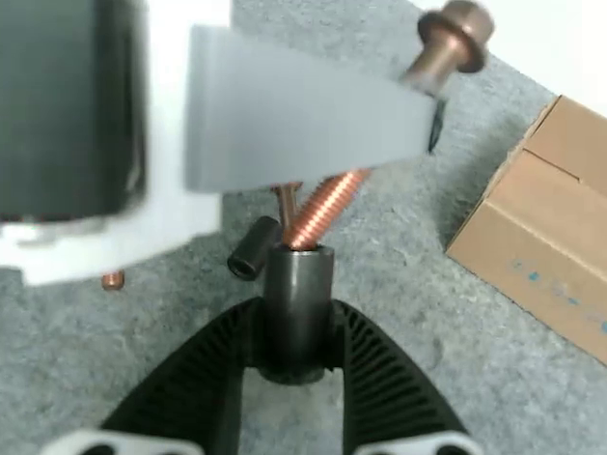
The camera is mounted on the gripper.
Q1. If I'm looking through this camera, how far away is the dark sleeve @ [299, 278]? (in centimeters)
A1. 11.6 cm.

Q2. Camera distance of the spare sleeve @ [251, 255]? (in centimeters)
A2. 22.9 cm.

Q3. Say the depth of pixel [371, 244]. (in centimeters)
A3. 26.3 cm.

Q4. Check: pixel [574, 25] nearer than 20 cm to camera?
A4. No.

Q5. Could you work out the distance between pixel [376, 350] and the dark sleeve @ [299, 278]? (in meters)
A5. 0.027 m.

